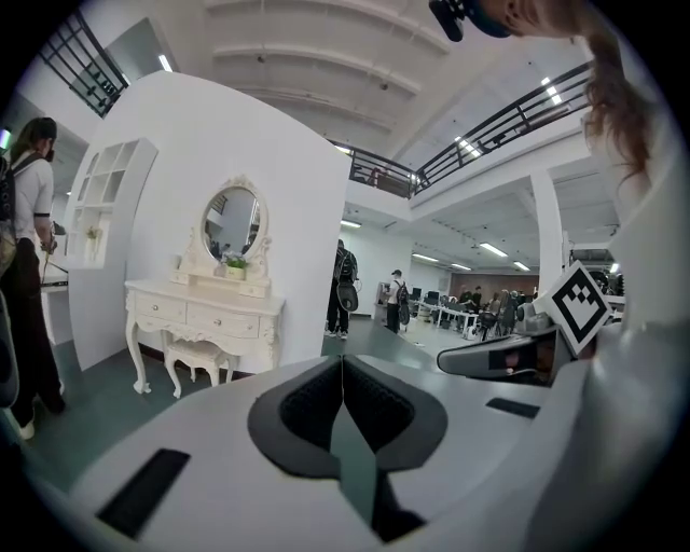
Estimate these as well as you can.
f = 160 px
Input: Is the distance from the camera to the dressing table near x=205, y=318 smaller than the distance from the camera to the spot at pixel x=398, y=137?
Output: yes
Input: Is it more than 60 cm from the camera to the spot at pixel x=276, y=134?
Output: yes
